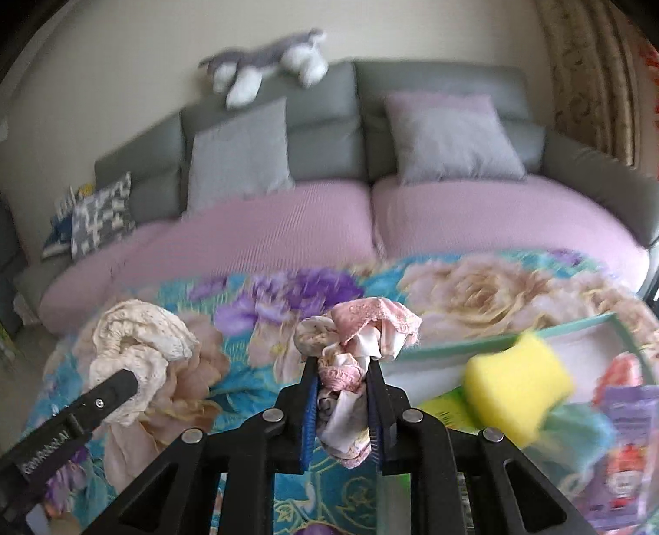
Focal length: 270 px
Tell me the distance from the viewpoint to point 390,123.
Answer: 0.769 m.
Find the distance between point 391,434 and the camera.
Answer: 0.068 m.
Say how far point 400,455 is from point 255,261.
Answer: 0.439 m.
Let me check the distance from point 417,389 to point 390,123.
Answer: 0.818 m.
